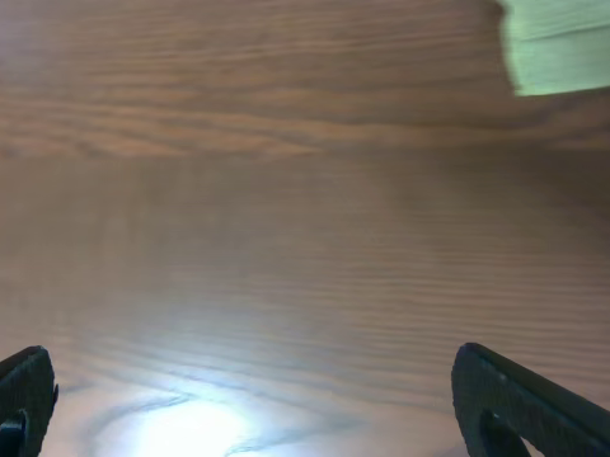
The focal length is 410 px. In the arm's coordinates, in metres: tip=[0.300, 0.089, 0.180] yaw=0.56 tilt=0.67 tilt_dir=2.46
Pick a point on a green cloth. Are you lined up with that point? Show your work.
Green cloth: pixel (578, 42)
Going straight down, the gripper lands at: (318, 333)
Gap right in the image ≈ 0.168 m
Gap up in the image ≈ 0.180 m
Image right, in the arm's axes = (cos(yaw), sin(yaw)) = (cos(0.56), sin(0.56)) = (0.847, 0.531)
Image up, in the arm's axes = (-sin(yaw), cos(yaw)) = (-0.531, 0.847)
Move = gap right × image right + gap up × image up = 0.168 × (0.847, 0.531) + 0.180 × (-0.531, 0.847) = (0.047, 0.242) m
Goal = tip + move = (0.300, 0.089) + (0.047, 0.242) = (0.347, 0.331) m
Length of the move = √(0.047² + 0.242²) = 0.247 m
Lined up (within 0.02 m)? 0.247 ≥ 0.02, so no
